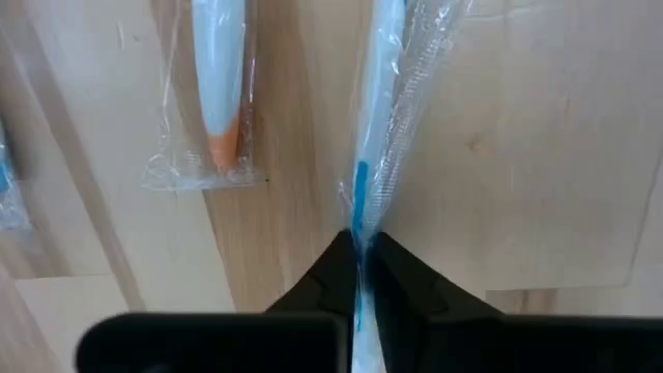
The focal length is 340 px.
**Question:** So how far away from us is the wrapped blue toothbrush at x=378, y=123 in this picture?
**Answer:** 0.078 meters

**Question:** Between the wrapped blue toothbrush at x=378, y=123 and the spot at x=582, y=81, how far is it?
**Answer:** 0.046 meters

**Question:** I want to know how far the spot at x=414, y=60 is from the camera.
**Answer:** 0.072 meters

